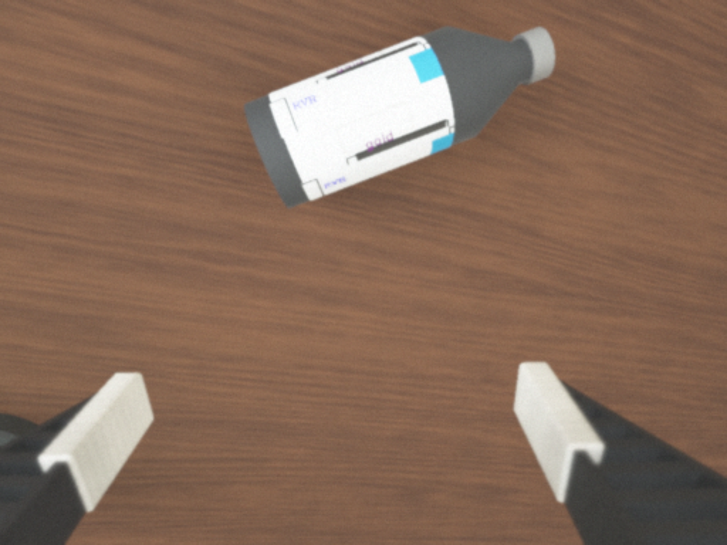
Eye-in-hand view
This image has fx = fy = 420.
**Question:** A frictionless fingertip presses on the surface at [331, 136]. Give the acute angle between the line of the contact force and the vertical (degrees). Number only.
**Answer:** 8

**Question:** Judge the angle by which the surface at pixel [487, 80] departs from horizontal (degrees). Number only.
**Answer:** 30

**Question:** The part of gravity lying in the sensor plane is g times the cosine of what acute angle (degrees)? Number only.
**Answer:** 61

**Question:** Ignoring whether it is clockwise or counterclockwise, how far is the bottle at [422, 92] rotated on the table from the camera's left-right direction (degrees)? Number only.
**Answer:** 19

